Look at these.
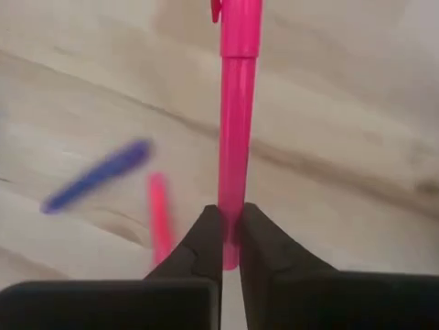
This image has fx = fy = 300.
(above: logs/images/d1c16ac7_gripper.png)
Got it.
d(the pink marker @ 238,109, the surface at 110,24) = 0.157 metres
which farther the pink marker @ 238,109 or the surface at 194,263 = the pink marker @ 238,109
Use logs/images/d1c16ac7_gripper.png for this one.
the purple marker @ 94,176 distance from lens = 0.199 metres
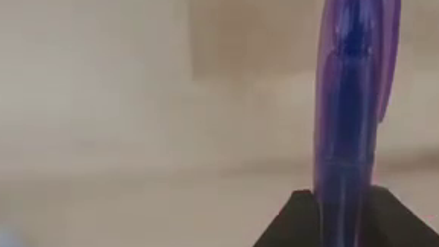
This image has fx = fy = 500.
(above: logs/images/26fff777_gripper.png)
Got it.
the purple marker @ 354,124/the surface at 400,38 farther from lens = the surface at 400,38
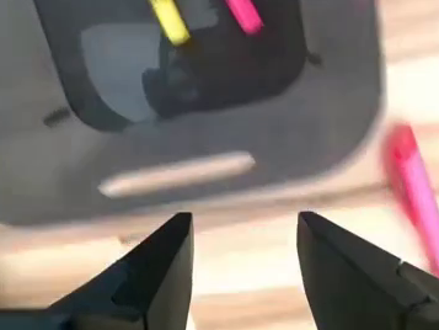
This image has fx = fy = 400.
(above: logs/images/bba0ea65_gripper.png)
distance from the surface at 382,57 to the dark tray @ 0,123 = 0.194 metres
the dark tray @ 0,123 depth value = 0.206 metres
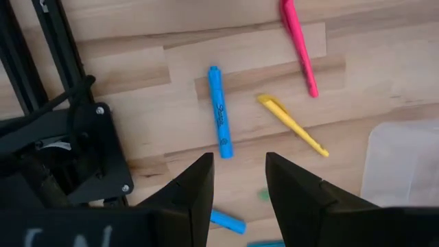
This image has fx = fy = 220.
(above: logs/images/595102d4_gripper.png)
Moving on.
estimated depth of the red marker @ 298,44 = 0.278 metres
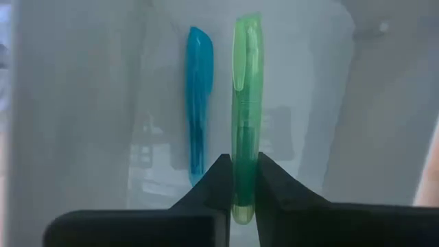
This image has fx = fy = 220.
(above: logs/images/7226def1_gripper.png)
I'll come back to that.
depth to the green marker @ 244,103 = 0.087 metres
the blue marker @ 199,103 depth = 0.128 metres
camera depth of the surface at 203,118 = 0.131 metres
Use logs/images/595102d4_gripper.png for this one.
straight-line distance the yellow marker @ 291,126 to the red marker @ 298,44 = 0.106 metres
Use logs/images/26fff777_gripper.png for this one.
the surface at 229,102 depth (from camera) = 0.252 metres
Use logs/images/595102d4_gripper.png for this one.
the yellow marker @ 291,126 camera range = 0.303 metres
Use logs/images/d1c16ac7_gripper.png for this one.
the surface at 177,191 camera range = 0.198 metres
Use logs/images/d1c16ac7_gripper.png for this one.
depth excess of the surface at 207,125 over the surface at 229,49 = 0.115 metres
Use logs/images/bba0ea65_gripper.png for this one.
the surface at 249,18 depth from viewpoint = 0.179 metres
